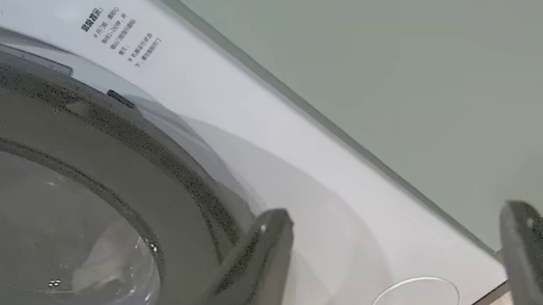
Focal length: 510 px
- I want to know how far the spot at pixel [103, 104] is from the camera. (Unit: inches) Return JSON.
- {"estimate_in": 15.5}
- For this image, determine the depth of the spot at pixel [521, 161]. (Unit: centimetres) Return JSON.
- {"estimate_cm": 46.9}
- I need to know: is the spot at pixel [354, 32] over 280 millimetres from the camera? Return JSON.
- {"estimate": true}
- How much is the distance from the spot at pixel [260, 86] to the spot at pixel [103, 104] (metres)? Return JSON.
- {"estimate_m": 0.113}
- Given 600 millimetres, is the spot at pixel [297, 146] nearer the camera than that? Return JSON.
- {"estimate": true}
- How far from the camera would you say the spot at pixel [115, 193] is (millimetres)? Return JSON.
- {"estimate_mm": 451}
